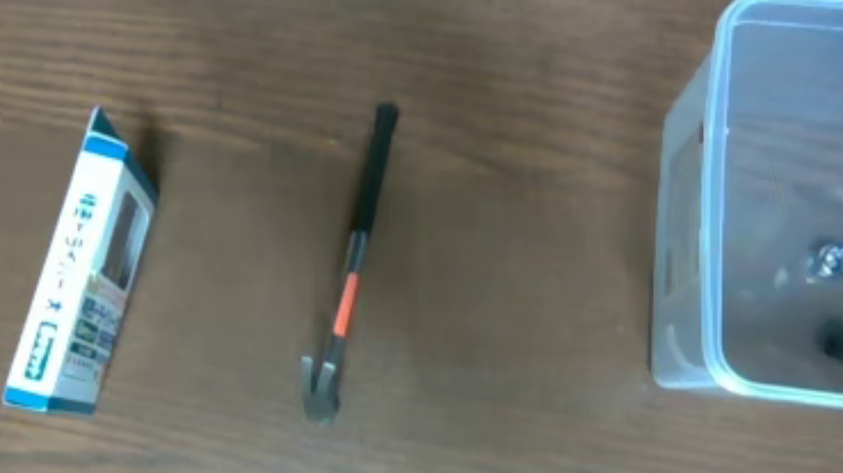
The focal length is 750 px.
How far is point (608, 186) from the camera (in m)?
0.42
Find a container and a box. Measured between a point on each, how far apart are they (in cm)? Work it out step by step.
Container: at (825, 149), depth: about 41.9 cm
Box: at (85, 286), depth: about 34.9 cm
Difference in the image plane: about 40.5 cm
Depth difference = 41.9 - 34.9 = 7.0 cm
Total distance = sqrt(difference in the image plane^2 + depth difference^2) = sqrt(40.5^2 + 7.0^2) = 41.1 cm
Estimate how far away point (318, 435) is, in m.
0.41
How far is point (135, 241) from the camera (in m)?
0.41
